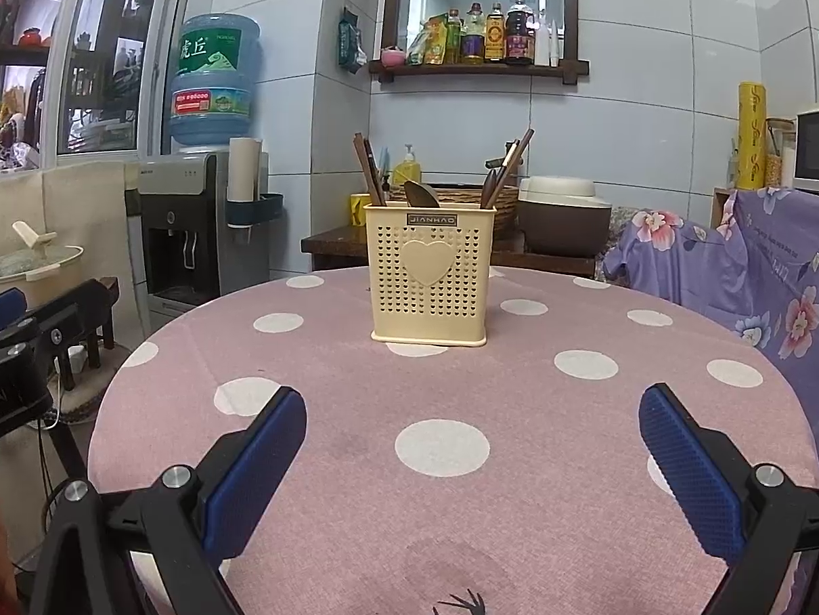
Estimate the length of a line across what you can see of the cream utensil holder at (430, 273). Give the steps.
True size ≈ 13.0 cm
Edge pixels: (370, 274), (488, 275)
Apparent size = √((488 - 370)² + (275 - 274)²) = 118 px
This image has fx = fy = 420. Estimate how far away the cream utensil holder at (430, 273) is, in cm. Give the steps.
Distance from the camera = focal length · true size / apparent size = 420 · 13.0 / 118 = 46.3 cm
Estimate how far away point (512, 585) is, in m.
0.168
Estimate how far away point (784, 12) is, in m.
0.908
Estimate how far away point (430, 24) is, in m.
1.274
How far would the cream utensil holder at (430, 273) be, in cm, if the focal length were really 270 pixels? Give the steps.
Distance from the camera = focal length · true size / apparent size = 270 · 13.0 / 118 = 29.7 cm
